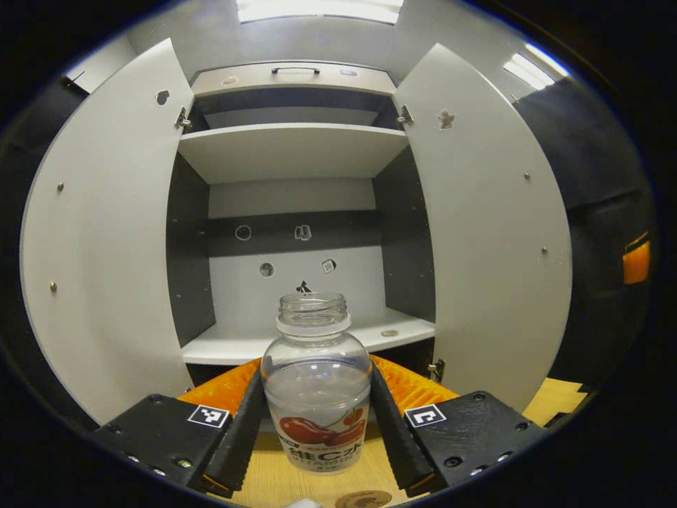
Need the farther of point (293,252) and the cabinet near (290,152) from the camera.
point (293,252)
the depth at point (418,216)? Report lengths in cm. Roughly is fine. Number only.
44
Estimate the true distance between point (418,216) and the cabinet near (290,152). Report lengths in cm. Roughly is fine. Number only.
31
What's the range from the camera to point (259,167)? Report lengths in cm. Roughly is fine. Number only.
49
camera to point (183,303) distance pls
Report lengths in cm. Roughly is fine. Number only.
34
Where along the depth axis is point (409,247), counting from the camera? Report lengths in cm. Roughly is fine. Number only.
50
